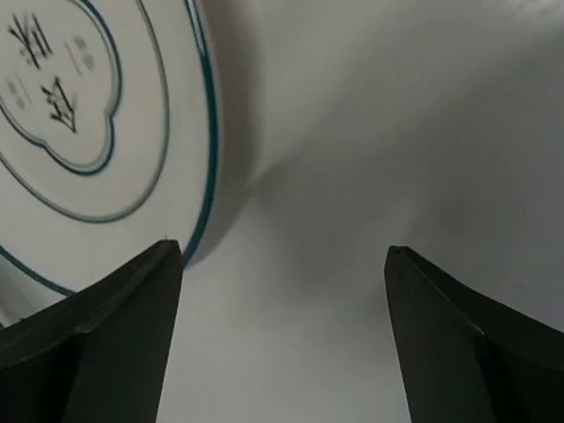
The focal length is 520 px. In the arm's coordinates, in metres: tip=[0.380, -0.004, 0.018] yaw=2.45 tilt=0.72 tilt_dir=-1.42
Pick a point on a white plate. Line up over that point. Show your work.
White plate: pixel (29, 4)
Spot straight below the gripper: (329, 217)
Gap right in the picture ≈ -0.133 m
Gap up in the picture ≈ 0.064 m
Picture right, in the arm's axes = (cos(yaw), sin(yaw)) = (cos(2.45), sin(2.45)) = (-0.770, 0.638)
Picture up, in the arm's axes = (-sin(yaw), cos(yaw)) = (-0.638, -0.770)
Move = gap right × picture right + gap up × picture up = -0.133 × (-0.770, 0.638) + 0.064 × (-0.638, -0.770) = (0.062, -0.134) m
New position = tip + move = (0.380, -0.004) + (0.062, -0.134) = (0.442, -0.138) m
Distance to move = √(0.062² + (-0.134)²) = 0.148 m
Already lined up (within 0.02 m)? 0.148 ≥ 0.02, so no
